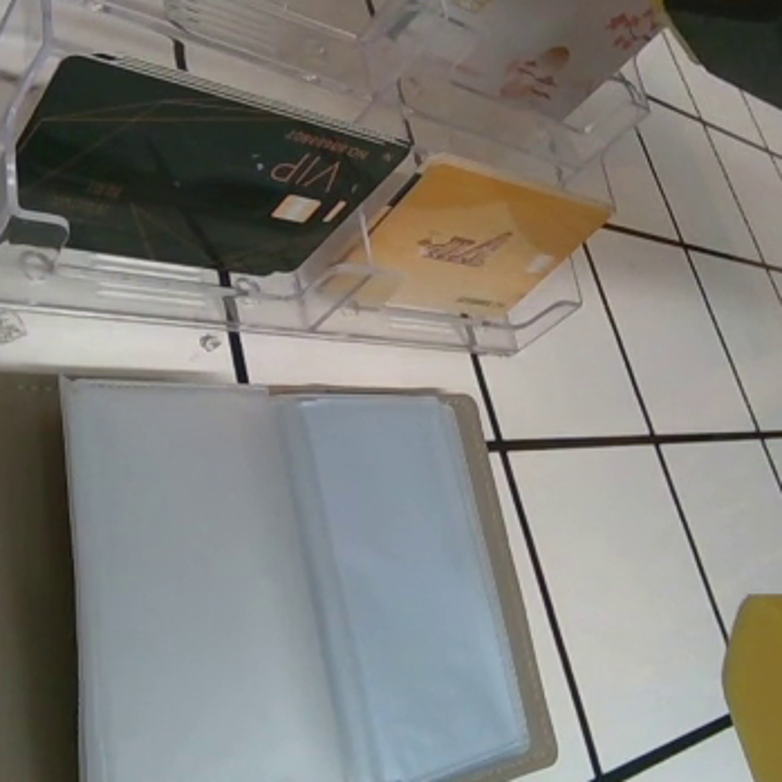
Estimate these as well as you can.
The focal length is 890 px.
(1) Assuming the lens faces south, is the credit cards at (308, 182) east or west of the black card at (175, 182)?
(1) east (2) west
Solution: 2
(2) Measuring x from the photo's centre, increasing to the right, is the black card at (175, 182)'s horizontal error negative or positive?
(1) negative (2) positive
Solution: 1
(3) If the credit cards at (308, 182) drifted to the left in the image and the gold card at (476, 245) didn't move, would the two get closer horizontally?
(1) yes (2) no
Solution: 2
